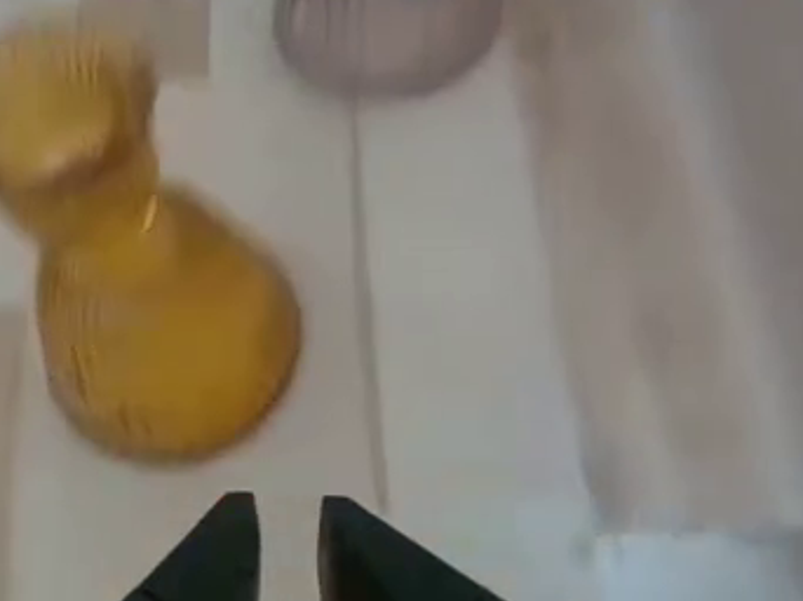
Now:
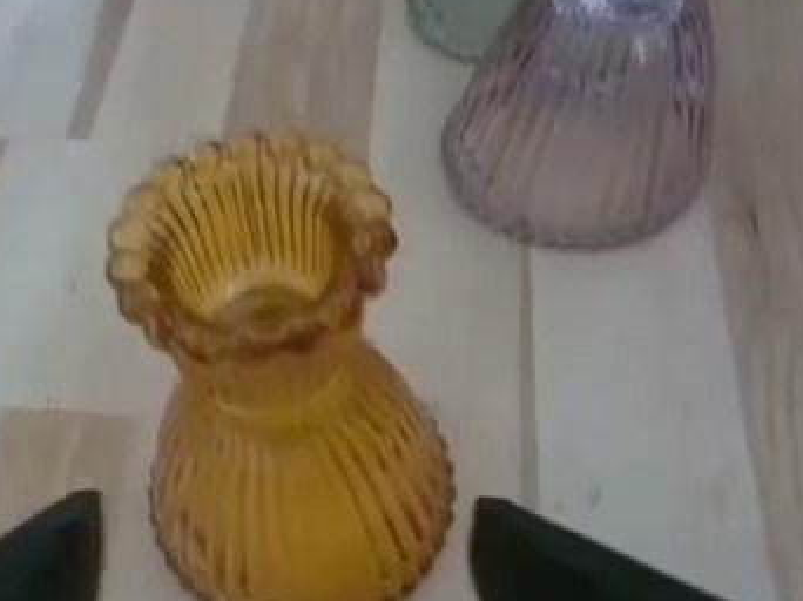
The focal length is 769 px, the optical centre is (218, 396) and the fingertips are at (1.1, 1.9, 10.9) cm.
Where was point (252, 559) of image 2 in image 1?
[127, 395]
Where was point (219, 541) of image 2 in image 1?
[95, 383]
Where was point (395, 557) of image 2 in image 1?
[249, 385]
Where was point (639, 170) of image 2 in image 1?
[446, 16]
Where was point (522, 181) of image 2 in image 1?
[346, 45]
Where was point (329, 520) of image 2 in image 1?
[185, 354]
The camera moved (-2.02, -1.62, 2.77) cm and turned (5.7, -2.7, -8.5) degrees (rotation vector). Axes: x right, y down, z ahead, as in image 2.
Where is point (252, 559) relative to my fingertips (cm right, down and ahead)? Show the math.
In image 1: (127, 395)
Lens distortion: small
Corrected for the turn = (127, 395) rotated by (-5.7, 2.7, 8.5) degrees = (159, 461)
Disparity in y = 461 − 559 = -98 px
Pixels from centre = 461 − 396 = 65 px
Depth = (focal length × move down − pixels from centre × move ahead) ÷ disparity = (769 × (-1.62) − 65 × 2.77) ÷ (-98) = (-1245.78 − 180.05) ÷ (-98) = -1425.83 ÷ (-98) = 14.5 cm
Right of the camera = (x − centre x) × depth ÷ focal length = (252 − 218) × 14.5 ÷ 769 = 0.6 cm
Down from the camera = (y − centre y) × depth ÷ focal length = (559 − 396) × 14.5 ÷ 769 = 3.1 cm
From the fingertips = (right, down, depth) − fingertips = (0.6, 3.1, 14.5) − (1.1, 1.9, 10.9) = (-0.5, 1.2, 3.6) cm
Would closing now pinch that exact spot? no
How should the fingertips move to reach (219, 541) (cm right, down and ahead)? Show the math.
In image 1: (95, 383)
Lens distortion: small
Corrected for the turn = (95, 383) rotated by (-5.7, 2.7, 8.5) degrees = (129, 444)
Disparity in y = 444 − 541 = -97 px
Pixels from centre = 444 − 396 = 48 px
Depth = (focal length × move down − pixels from centre × move ahead) ÷ disparity = (769 × (-1.62) − 48 × 2.77) ÷ (-97) = (-1245.78 − 132.96) ÷ (-97) = -1378.74 ÷ (-97) = 14.2 cm
Right of the camera = (x − centre x) × depth ÷ focal length = (219 − 218) × 14.2 ÷ 769 = 0.0 cm
Down from the camera = (y − centre y) × depth ÷ focal length = (541 − 396) × 14.2 ÷ 769 = 2.7 cm
From the fingertips = (right, down, depth) − fingertips = (0.0, 2.7, 14.2) − (1.1, 1.9, 10.9) = (-1.1, 0.8, 3.3) cm
Would closing now pinch that exact spot? no
